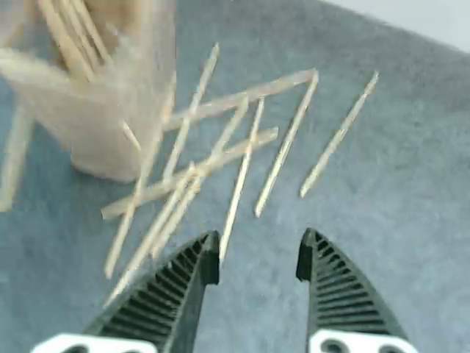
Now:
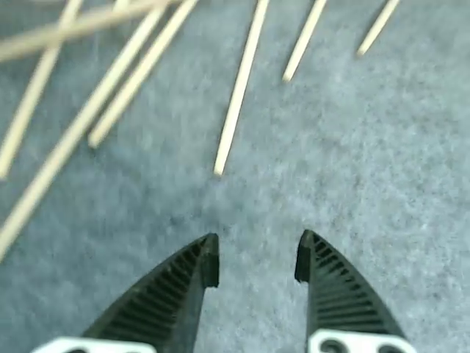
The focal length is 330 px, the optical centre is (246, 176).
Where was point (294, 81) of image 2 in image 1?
[261, 213]
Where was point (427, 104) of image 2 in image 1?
[340, 222]
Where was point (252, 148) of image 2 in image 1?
[236, 255]
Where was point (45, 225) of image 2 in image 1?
hidden
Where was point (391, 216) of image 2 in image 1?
hidden
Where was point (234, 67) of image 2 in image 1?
[227, 206]
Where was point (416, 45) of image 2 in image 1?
[336, 183]
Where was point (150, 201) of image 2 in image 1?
hidden
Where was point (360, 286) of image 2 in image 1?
on the gripper
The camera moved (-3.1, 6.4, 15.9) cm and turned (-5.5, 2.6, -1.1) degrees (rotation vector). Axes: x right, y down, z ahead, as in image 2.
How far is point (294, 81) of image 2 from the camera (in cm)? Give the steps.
Same point in image 1: (261, 213)
Lens distortion: small
Without the rotation = (261, 213) rotated by (5.5, -2.6, 1.1) degrees = (246, 181)
Disparity in y = 181 − 81 = 100 px
Pixels from centre = 181 − 176 = 5 px
Depth = (focal length × move down − pixels from centre × move ahead) ÷ disparity = (330 × 6.4 − 5 × 15.9) ÷ 100 = (2112 − 79.5) ÷ 100 = 2032.5 ÷ 100 = 20.3 cm
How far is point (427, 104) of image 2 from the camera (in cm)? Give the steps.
Same point in image 1: (340, 222)
Lens distortion: small
Without the rotation = (340, 222) rotated by (5.5, -2.6, 1.1) degrees = (323, 191)
Disparity in x = 323 − 427 = -104 px
Pixels from centre = 323 − 246 = 77 px
Depth = (focal length × move right − pixels from centre × move ahead) ÷ disparity = (330 × (-3.1) − 77 × 15.9) ÷ (-104) = (-1023 − 1224.3) ÷ (-104) = -2247.3 ÷ (-104) = 21.6 cm
